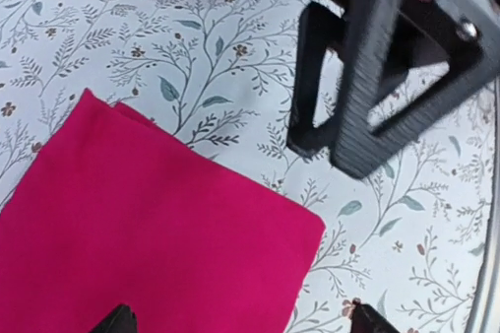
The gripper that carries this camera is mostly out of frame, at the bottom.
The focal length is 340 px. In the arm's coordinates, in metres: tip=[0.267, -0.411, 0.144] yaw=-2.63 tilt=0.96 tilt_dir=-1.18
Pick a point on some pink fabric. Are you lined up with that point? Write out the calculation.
Pink fabric: pixel (119, 216)
Spot straight below the gripper: (211, 322)
Offset right in the image ≈ -0.069 m
Offset up in the image ≈ 0.071 m
Image right, in the arm's axes = (cos(yaw), sin(yaw)) = (cos(-2.63), sin(-2.63)) = (-0.872, -0.490)
Image up, in the arm's axes = (-sin(yaw), cos(yaw)) = (0.490, -0.872)
Move = offset right · image right + offset up · image up = -0.069 · (-0.872, -0.490) + 0.071 · (0.490, -0.872) = (0.095, -0.028) m
Goal = tip + move = (0.267, -0.411) + (0.095, -0.028) = (0.362, -0.439) m
Distance to move = √(0.095² + (-0.028)²) = 0.099 m
Lined up (within 0.02 m)? 0.099 ≥ 0.02, so no
